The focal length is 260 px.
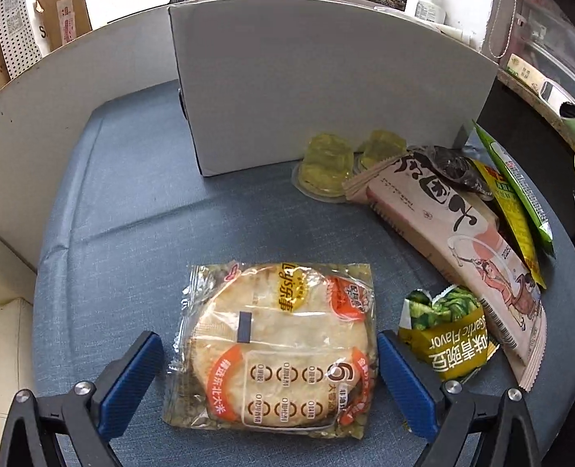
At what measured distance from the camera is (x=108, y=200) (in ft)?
0.514

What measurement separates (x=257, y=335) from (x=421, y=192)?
0.418 feet

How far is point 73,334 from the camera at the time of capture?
98mm

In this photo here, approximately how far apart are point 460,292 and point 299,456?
0.111 m

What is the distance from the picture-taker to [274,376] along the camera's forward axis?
0.084m

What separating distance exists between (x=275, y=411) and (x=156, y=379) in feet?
0.196

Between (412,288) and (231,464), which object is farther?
(412,288)

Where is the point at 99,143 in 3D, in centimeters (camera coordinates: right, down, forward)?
(-19.8, -10.3, 20.8)

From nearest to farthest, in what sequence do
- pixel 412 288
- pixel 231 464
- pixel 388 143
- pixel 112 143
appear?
1. pixel 231 464
2. pixel 412 288
3. pixel 388 143
4. pixel 112 143

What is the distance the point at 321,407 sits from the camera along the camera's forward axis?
0.079 metres

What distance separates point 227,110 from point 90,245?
124mm

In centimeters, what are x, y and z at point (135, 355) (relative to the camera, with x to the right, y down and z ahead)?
(-5.9, 4.6, 7.8)

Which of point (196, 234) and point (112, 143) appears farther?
point (112, 143)

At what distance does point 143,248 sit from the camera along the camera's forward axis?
13.5 cm

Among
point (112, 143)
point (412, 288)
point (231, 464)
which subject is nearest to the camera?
point (231, 464)

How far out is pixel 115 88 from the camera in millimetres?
282

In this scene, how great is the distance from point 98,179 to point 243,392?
7.99 inches

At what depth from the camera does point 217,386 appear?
8.1 cm

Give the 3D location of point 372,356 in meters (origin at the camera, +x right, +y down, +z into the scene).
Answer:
(0.037, 0.051, 0.095)

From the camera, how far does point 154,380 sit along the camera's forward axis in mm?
93

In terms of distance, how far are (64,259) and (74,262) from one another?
1.2cm

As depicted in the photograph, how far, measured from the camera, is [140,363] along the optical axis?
0.252 ft

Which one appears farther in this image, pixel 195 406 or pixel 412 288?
pixel 412 288
